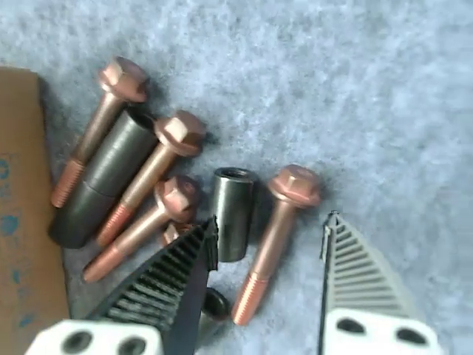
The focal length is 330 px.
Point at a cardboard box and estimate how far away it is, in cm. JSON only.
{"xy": [33, 299], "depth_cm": 14.8}
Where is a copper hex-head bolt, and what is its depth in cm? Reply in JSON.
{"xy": [294, 188], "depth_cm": 11.7}
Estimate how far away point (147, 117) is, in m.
0.132
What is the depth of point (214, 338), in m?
0.156
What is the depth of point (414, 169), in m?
0.119
